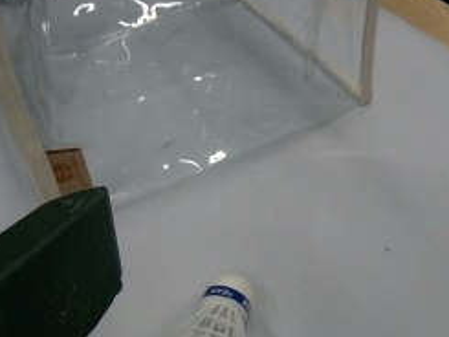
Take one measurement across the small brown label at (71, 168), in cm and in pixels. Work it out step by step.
True size ≈ 1.8 cm
Edges: (54, 174), (86, 164)
Size in the image = √((86 - 54)² + (174 - 164)²) = 34 px
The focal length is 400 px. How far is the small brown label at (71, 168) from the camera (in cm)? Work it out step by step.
Distance = focal length × true size / size in the image = 400 × 1.8 / 34 = 21.2 cm
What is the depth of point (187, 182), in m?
0.273
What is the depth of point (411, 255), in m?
0.243
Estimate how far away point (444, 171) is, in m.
0.283
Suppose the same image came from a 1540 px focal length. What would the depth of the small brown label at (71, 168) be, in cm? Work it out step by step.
Distance = focal length × true size / size in the image = 1540 × 1.8 / 34 = 81.5 cm
